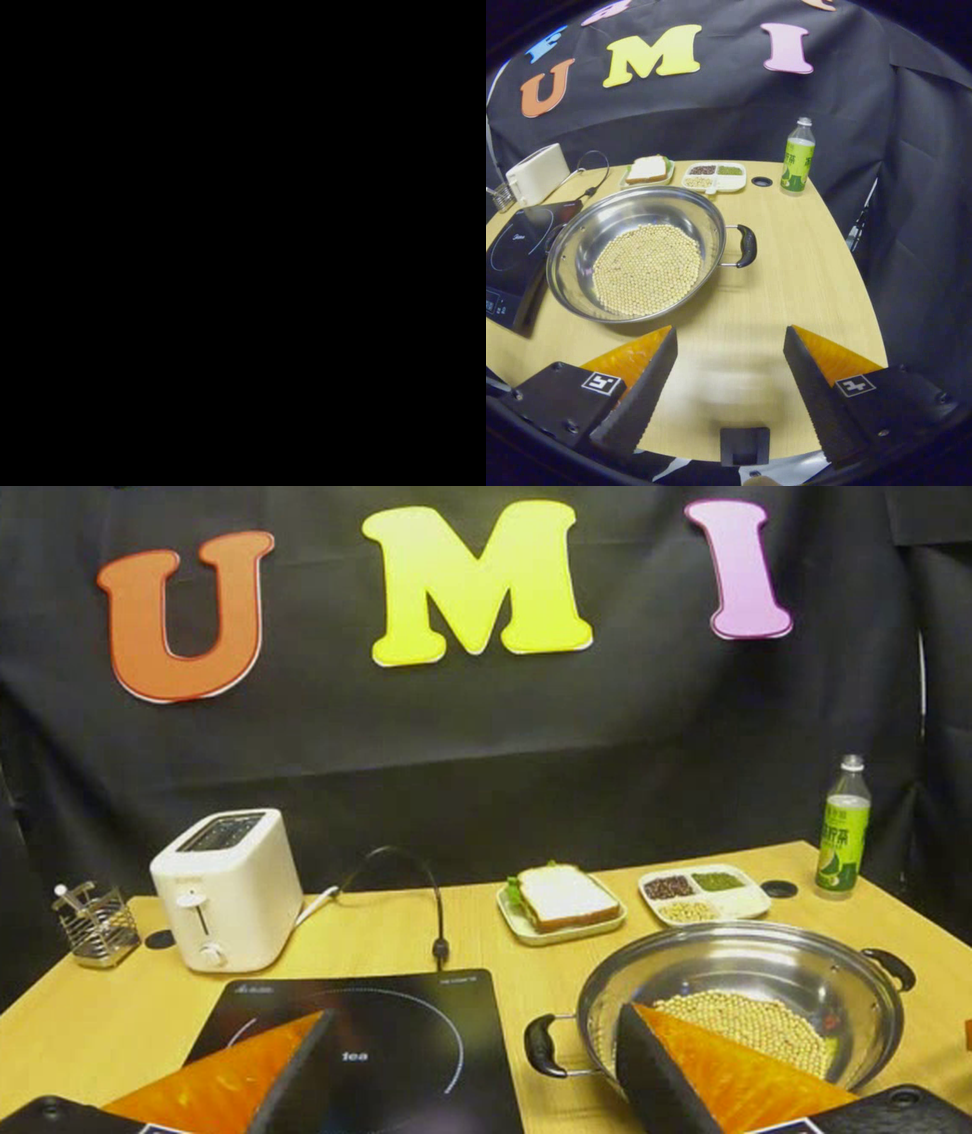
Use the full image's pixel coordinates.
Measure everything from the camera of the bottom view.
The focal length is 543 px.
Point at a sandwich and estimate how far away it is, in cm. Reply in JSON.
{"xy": [563, 900], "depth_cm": 63.3}
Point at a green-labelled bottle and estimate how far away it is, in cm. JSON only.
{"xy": [843, 829], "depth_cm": 54.6}
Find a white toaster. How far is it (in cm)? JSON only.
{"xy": [227, 887], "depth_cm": 51.9}
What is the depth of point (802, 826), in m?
0.896
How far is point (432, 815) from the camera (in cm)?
83.9
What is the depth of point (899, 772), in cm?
81.0
